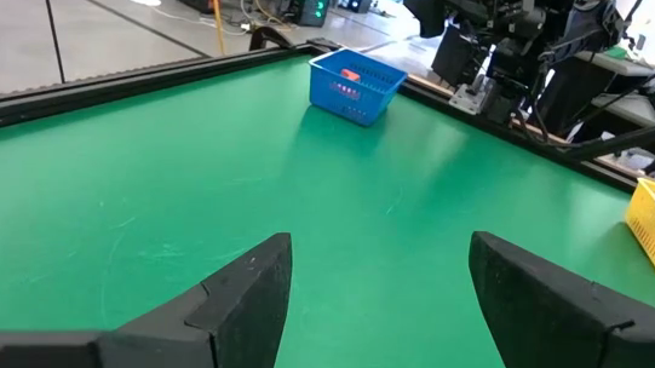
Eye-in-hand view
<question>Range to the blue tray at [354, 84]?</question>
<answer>about 497 millimetres</answer>
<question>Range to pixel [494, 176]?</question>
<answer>about 519 millimetres</answer>
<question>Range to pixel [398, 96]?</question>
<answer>about 686 millimetres</answer>
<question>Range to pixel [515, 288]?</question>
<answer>about 80 millimetres</answer>
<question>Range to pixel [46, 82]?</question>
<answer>about 1951 millimetres</answer>
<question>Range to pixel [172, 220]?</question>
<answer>about 295 millimetres</answer>
